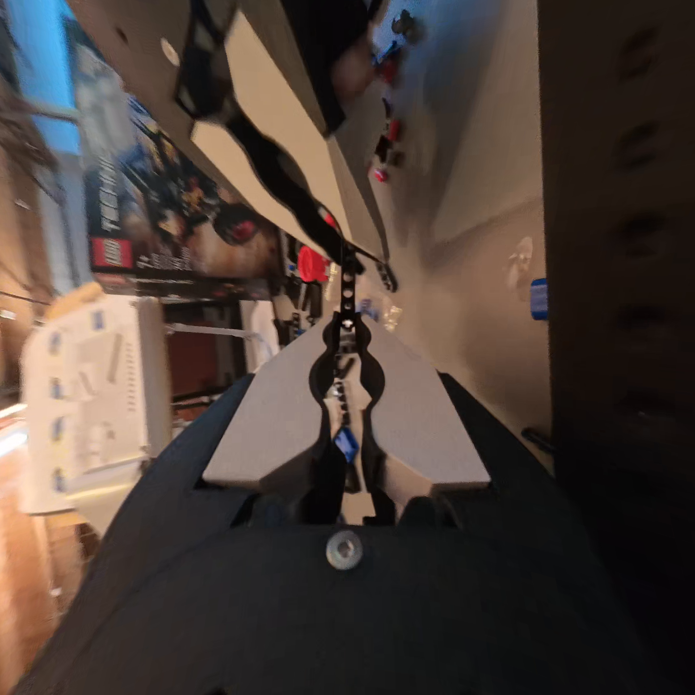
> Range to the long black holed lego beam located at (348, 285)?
Around 14.8 centimeters
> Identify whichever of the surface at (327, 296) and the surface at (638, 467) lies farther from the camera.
The surface at (327, 296)
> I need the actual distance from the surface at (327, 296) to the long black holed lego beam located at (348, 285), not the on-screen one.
Around 11.8 centimeters
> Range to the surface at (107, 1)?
Around 10.2 centimeters
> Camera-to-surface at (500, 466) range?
Around 6.6 centimeters
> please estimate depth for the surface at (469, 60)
Around 12.8 centimeters
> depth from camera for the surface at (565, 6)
Around 8.4 centimeters
